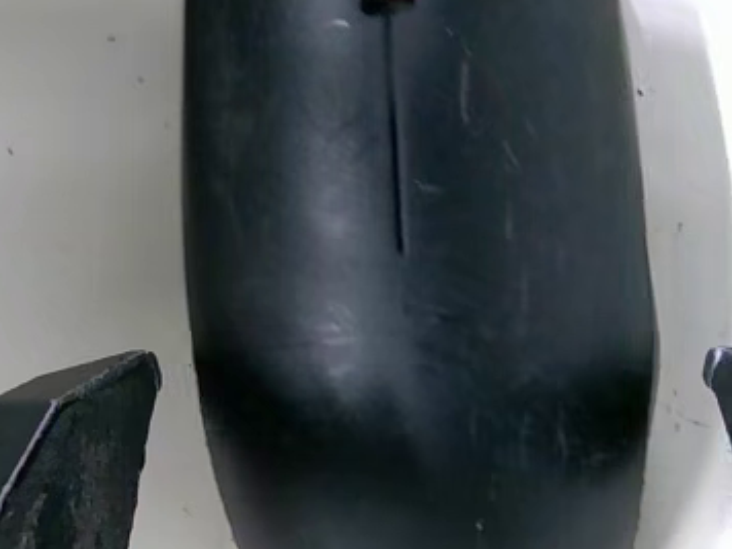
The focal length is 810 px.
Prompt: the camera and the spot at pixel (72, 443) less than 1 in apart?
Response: no

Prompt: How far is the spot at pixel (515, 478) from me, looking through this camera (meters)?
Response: 0.090 m

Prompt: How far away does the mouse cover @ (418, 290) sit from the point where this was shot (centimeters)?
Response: 9.3 cm

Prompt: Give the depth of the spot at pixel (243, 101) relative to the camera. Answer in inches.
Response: 4.1 in

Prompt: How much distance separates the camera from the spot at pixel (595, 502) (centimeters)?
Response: 9.4 cm

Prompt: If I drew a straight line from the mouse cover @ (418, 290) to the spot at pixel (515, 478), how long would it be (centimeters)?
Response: 2.4 cm

